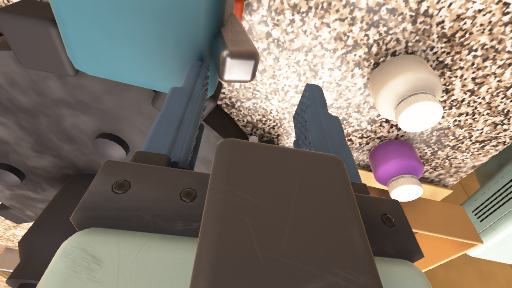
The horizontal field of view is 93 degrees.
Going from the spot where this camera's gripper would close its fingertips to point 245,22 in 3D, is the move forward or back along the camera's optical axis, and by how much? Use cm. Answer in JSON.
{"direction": "forward", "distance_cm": 5.9}

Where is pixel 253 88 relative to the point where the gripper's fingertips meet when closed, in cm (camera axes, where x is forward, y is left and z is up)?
(10.5, 0.2, 2.6)

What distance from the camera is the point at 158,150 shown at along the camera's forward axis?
0.089 m

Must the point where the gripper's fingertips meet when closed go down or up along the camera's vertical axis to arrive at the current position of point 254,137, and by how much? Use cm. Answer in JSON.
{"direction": "down", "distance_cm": 3.1}

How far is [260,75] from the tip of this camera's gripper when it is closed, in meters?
0.100

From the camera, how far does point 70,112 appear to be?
0.799ft

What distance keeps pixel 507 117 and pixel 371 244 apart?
0.301 m

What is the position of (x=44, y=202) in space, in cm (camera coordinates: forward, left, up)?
(38.4, 33.0, -9.1)

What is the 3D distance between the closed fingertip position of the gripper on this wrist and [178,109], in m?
0.061

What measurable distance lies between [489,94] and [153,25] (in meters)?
0.303

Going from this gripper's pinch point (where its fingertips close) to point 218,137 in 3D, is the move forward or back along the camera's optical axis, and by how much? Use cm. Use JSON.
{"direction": "forward", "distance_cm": 10.2}

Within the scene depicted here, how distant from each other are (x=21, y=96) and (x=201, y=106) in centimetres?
23.4

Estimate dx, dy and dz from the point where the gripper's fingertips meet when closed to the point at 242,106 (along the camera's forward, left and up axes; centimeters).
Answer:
(12.2, 1.4, 1.0)

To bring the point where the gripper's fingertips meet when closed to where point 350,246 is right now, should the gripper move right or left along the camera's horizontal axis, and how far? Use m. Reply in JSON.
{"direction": "right", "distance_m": 0.017}

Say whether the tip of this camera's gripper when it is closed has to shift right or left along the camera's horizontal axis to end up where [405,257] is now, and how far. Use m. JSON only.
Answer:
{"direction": "right", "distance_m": 0.043}

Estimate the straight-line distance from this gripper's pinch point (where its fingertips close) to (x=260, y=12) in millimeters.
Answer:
94

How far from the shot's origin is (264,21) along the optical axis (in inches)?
8.34

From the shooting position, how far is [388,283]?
0.202 feet

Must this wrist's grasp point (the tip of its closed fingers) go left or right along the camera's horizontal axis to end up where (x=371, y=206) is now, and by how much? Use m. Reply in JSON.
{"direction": "right", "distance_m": 0.038}

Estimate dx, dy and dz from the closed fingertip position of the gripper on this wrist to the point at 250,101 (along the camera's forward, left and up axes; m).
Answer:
(0.116, 0.005, 0.015)
